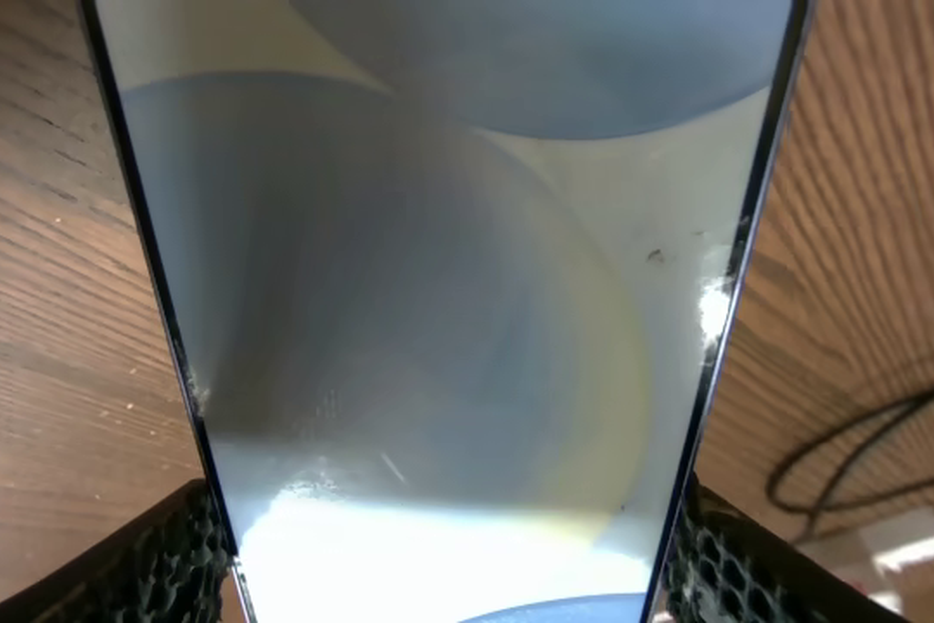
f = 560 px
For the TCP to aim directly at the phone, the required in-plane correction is 0 inches to the left and 2 inches up.
